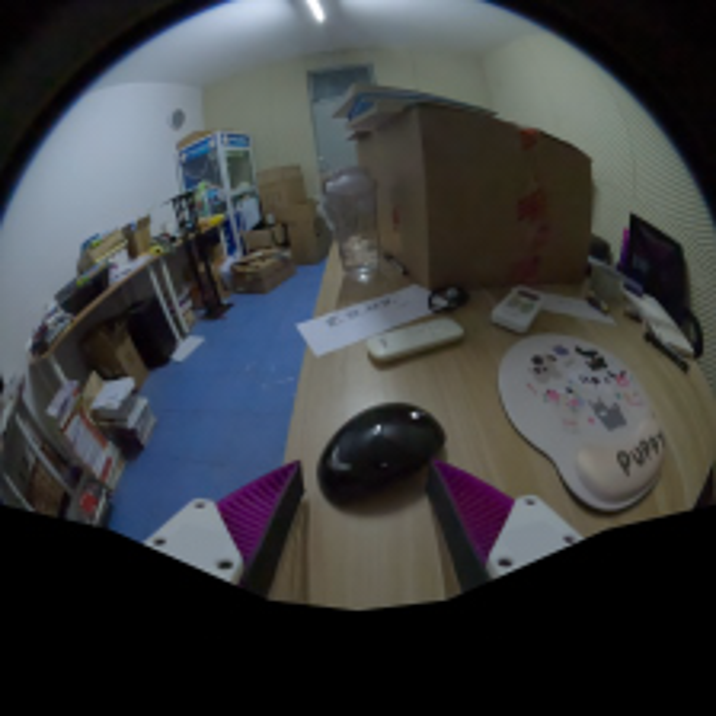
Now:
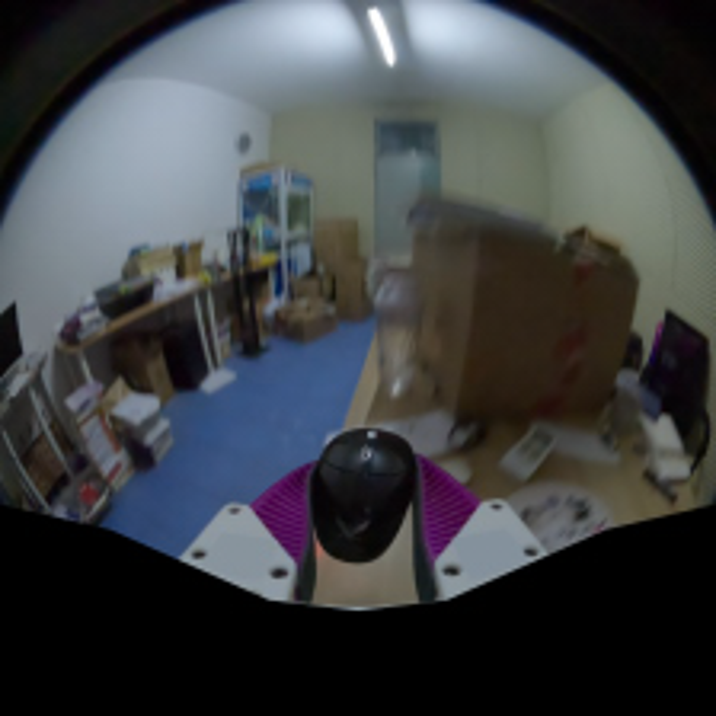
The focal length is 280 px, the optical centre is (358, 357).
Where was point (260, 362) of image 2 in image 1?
[225, 321]
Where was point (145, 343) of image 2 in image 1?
[110, 330]
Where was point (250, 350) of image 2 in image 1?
[214, 311]
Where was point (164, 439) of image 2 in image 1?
[146, 419]
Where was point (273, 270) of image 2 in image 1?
[223, 228]
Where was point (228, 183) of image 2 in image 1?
[167, 159]
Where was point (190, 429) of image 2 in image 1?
[169, 402]
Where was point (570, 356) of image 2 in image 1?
[536, 216]
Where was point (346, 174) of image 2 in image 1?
[283, 125]
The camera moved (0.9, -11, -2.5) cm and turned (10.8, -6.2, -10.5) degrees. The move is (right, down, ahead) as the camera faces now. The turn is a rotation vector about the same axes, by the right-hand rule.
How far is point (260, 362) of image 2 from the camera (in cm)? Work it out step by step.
In image 1: (225, 321)
Lens distortion: too large to triangulate
Depth by eye ≈ 232.0 cm
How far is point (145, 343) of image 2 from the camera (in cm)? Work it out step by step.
In image 1: (110, 330)
Lens distortion: too large to triangulate
Depth by eye ≈ 151.6 cm
